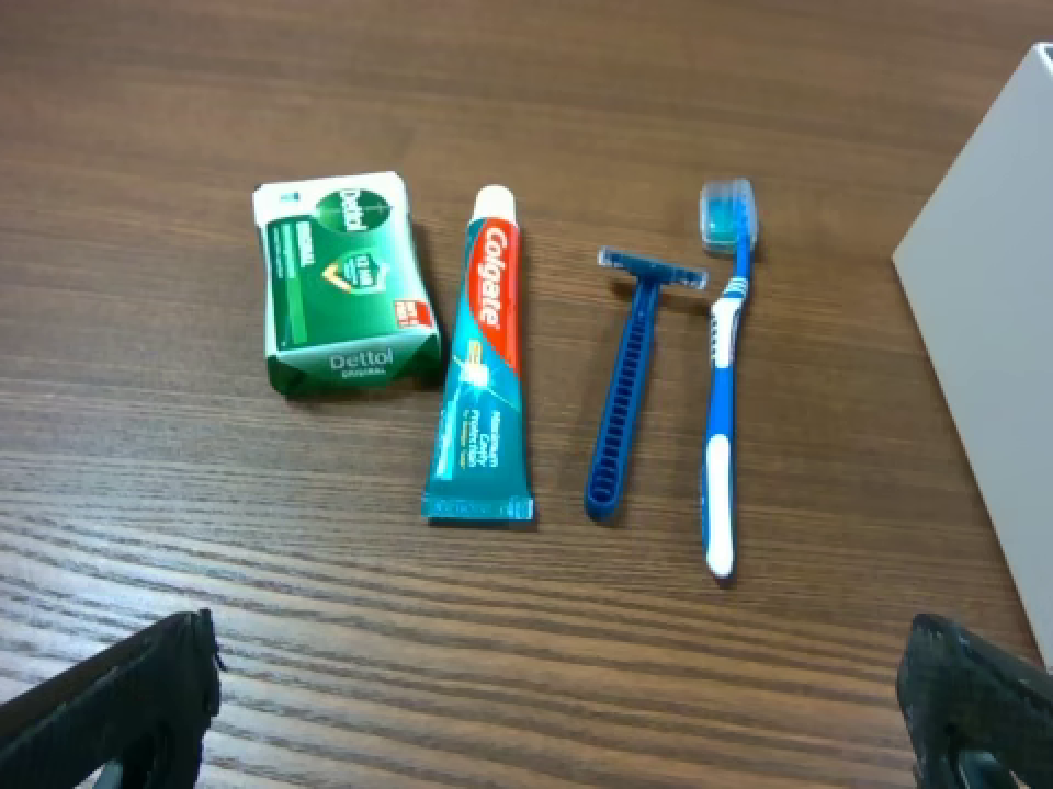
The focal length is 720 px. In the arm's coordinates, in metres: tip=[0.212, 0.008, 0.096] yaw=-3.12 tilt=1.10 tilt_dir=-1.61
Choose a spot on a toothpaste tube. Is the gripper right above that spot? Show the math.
Toothpaste tube: at (477, 489)
Spot straight below the gripper: (510, 778)
Error right in the picture ≈ -0.014 m
Error up in the picture ≈ 0.080 m
Picture right, in the arm's axes = (cos(yaw), sin(yaw)) = (cos(-3.12), sin(-3.12)) = (-1.000, -0.022)
Picture up, in the arm's axes = (-sin(yaw), cos(yaw)) = (0.022, -1.000)
Move = error right · picture right + error up · picture up = -0.014 · (-1.000, -0.022) + 0.080 · (0.022, -1.000) = (0.016, -0.080) m
New position = tip + move = (0.212, 0.008) + (0.016, -0.080) = (0.228, -0.072) m
Length of the move = √(0.016² + (-0.080)²) = 0.082 m
Lined up (within 0.02 m)? 0.082 ≥ 0.02, so no
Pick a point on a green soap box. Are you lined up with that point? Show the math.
Green soap box: at (349, 314)
Spot straight below the gripper: (510, 778)
Error right in the picture ≈ -0.060 m
Error up in the picture ≈ 0.132 m
Picture right, in the arm's axes = (cos(yaw), sin(yaw)) = (cos(-3.12), sin(-3.12)) = (-1.000, -0.022)
Picture up, in the arm's axes = (-sin(yaw), cos(yaw)) = (0.022, -1.000)
Move = error right · picture right + error up · picture up = -0.060 · (-1.000, -0.022) + 0.132 · (0.022, -1.000) = (0.063, -0.131) m
New position = tip + move = (0.212, 0.008) + (0.063, -0.131) = (0.275, -0.123) m
Length of the move = √(0.063² + (-0.131)²) = 0.145 m
Lined up (within 0.02 m)? 0.145 ≥ 0.02, so no
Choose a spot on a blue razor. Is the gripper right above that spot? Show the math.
Blue razor: at (657, 272)
Spot straight below the gripper: (510, 778)
Error right in the picture ≈ 0.050 m
Error up in the picture ≈ 0.179 m
Picture right, in the arm's axes = (cos(yaw), sin(yaw)) = (cos(-3.12), sin(-3.12)) = (-1.000, -0.022)
Picture up, in the arm's axes = (-sin(yaw), cos(yaw)) = (0.022, -1.000)
Move = error right · picture right + error up · picture up = 0.050 · (-1.000, -0.022) + 0.179 · (0.022, -1.000) = (-0.046, -0.180) m
New position = tip + move = (0.212, 0.008) + (-0.046, -0.180) = (0.166, -0.172) m
Length of the move = √((-0.046)² + (-0.180)²) = 0.186 m
Lined up (within 0.02 m)? 0.186 ≥ 0.02, so no
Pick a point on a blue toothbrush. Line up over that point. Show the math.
Blue toothbrush: at (725, 200)
Spot straight below the gripper: (510, 778)
Error right in the picture ≈ 0.085 m
Error up in the picture ≈ 0.233 m
Picture right, in the arm's axes = (cos(yaw), sin(yaw)) = (cos(-3.12), sin(-3.12)) = (-1.000, -0.022)
Picture up, in the arm's axes = (-sin(yaw), cos(yaw)) = (0.022, -1.000)
Move = error right · picture right + error up · picture up = 0.085 · (-1.000, -0.022) + 0.233 · (0.022, -1.000) = (-0.080, -0.235) m
New position = tip + move = (0.212, 0.008) + (-0.080, -0.235) = (0.132, -0.227) m
Length of the move = √((-0.080)² + (-0.235)²) = 0.248 m
Lined up before the move (within 0.02 m)? 0.248 ≥ 0.02, so no
